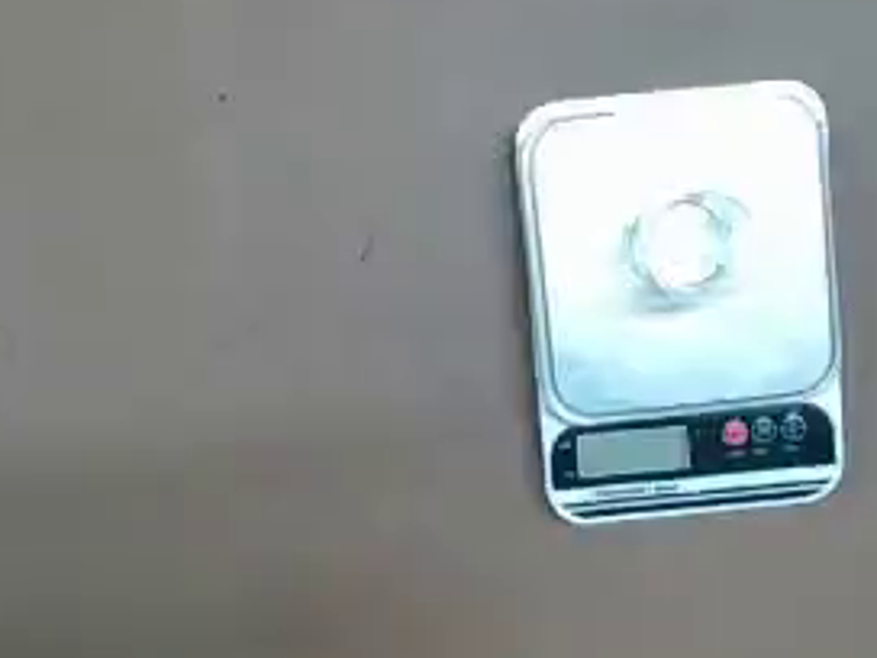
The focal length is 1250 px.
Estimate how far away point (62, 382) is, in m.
0.626
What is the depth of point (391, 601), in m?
0.643
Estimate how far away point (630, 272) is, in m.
0.588
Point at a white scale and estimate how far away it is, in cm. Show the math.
Position in the image: (675, 208)
Edge pixels: (666, 90), (703, 511)
Apparent span = √((703 - 666)² + (511 - 90)²) = 423 px
Real span ≈ 20.3 cm
Depth = focal length × real span / apparent span = 1250 × 20.3 / 423 = 60.0 cm
